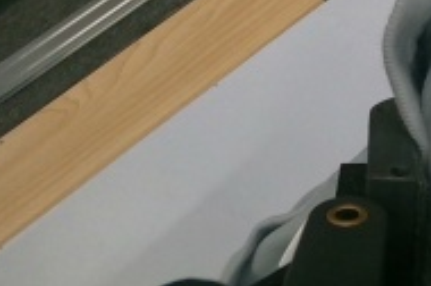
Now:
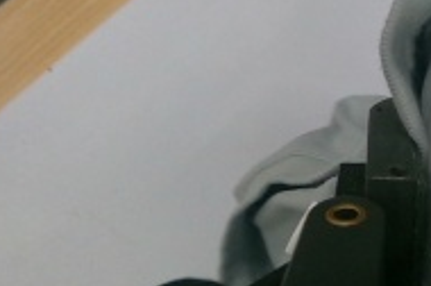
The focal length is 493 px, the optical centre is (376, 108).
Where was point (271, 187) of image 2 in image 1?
hidden
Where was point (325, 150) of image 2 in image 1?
out of view
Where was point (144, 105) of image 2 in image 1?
[292, 129]
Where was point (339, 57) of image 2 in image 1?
out of view
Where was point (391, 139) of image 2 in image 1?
on the gripper
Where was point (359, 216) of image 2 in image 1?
on the gripper
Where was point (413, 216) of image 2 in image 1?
on the gripper
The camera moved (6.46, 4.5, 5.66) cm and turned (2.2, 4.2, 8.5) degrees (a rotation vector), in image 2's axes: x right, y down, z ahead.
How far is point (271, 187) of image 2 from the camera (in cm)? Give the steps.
Same point in image 1: hidden, so can't triangulate
Depth by eye ≈ 27.8 cm
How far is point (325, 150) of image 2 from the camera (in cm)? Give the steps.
Same point in image 1: out of view, so can't triangulate
Depth by eye ≈ 29.1 cm
